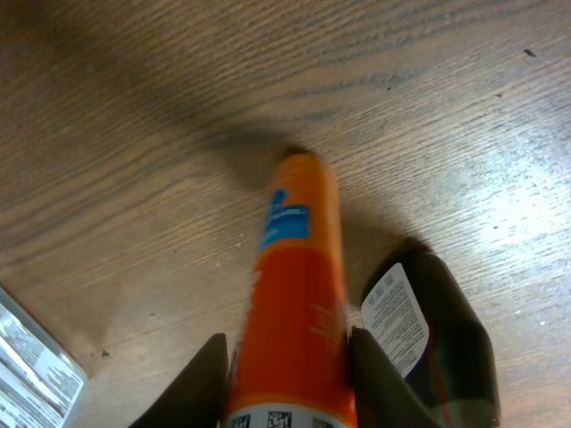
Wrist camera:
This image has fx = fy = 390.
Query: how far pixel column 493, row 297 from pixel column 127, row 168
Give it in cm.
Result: 20.1
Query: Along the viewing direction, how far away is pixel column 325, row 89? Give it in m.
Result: 0.160
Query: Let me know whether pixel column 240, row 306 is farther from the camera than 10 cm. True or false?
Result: True
